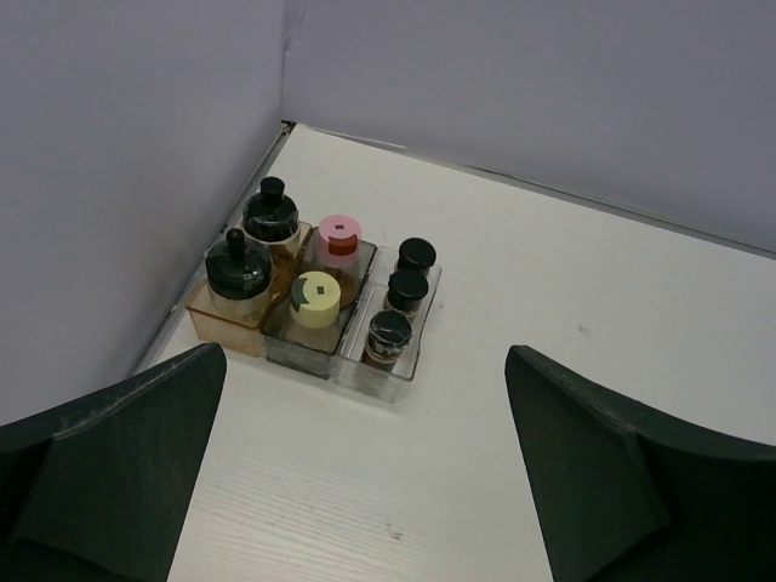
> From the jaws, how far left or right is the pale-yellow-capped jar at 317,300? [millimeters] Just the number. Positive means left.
58
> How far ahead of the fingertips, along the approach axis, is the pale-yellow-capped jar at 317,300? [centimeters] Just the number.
20.0
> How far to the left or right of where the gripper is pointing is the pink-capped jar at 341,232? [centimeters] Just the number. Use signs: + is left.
4.0
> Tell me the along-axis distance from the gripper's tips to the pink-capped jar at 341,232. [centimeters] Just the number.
29.0
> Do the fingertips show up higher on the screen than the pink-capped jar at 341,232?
no
